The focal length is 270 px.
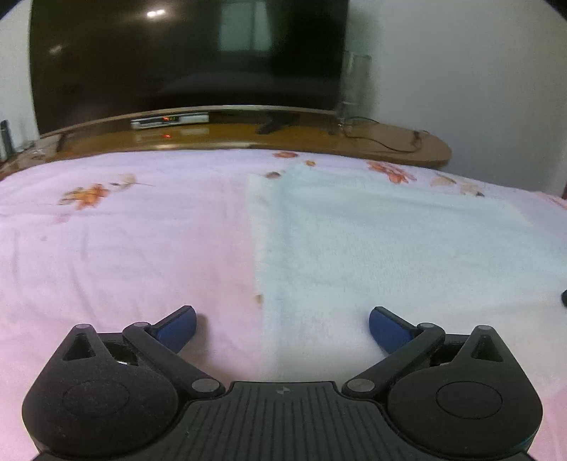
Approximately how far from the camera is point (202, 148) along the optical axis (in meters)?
0.627

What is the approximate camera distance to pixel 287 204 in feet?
0.804

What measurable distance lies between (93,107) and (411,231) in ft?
3.301

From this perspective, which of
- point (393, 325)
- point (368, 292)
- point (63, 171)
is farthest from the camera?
point (63, 171)

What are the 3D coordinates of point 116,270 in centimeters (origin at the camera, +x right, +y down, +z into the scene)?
(-12.1, 1.8, 16.5)

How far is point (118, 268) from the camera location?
16.7cm

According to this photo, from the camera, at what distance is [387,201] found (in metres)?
0.267

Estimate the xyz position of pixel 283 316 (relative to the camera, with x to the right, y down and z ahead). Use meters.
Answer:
(0.000, 0.041, 0.149)

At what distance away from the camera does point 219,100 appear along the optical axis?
70.0 centimetres

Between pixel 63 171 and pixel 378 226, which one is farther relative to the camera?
pixel 63 171

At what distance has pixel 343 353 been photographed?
132mm

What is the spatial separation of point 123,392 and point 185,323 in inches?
2.79

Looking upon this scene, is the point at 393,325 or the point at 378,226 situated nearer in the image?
the point at 393,325

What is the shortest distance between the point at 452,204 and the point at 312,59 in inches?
23.59

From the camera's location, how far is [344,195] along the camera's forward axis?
0.267m

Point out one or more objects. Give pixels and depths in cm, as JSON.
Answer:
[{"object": "brown wooden TV bench", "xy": [354, 142], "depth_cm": 68.7}, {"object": "pink floral bedsheet", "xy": [124, 248], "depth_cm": 18.3}, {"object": "large dark television", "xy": [184, 57], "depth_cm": 60.0}, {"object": "pale mint-white cloth", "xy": [390, 248], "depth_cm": 20.5}, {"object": "set-top box", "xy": [168, 122], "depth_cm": 73.3}]

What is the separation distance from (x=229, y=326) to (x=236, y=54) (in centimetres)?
75.9

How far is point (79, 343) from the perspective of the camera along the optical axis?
7.1cm
